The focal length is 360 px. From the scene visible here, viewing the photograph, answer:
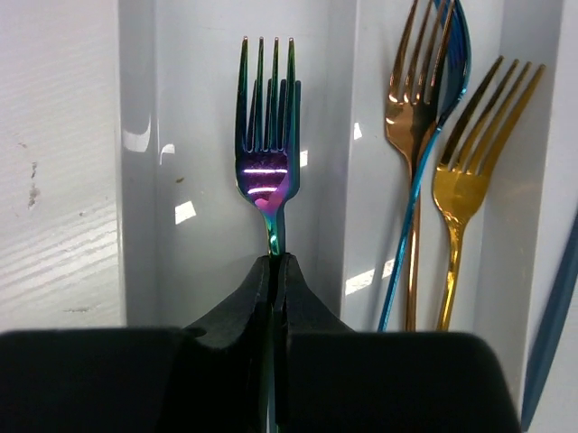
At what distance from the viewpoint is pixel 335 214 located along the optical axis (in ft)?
0.518

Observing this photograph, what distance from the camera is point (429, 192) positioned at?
161 millimetres

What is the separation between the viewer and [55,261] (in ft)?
0.486

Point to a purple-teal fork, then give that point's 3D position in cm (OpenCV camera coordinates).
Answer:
(268, 172), at (-0.8, -1.7, 13.5)

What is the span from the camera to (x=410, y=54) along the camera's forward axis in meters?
0.149

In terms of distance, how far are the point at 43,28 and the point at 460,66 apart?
166 mm

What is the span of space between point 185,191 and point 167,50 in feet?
0.187

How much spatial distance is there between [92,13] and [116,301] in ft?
0.389

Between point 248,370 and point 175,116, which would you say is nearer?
point 248,370

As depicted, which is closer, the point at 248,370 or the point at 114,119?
the point at 248,370

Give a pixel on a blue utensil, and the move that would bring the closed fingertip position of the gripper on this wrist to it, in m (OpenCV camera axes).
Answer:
(456, 68), offset (0.073, -0.081, -0.005)

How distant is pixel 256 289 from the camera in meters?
0.106

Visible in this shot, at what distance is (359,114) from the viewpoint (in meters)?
0.154

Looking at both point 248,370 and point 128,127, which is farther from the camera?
point 128,127

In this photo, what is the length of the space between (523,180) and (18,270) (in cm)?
21.6

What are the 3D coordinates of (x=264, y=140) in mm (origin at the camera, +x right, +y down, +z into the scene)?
(-10, -29, 134)

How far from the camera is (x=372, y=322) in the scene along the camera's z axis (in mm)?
165

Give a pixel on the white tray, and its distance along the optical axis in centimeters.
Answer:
(136, 135), 14.7 centimeters

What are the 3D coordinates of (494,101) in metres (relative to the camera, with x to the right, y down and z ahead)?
(0.085, -0.049, 0.148)

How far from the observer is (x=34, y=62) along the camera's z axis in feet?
0.459
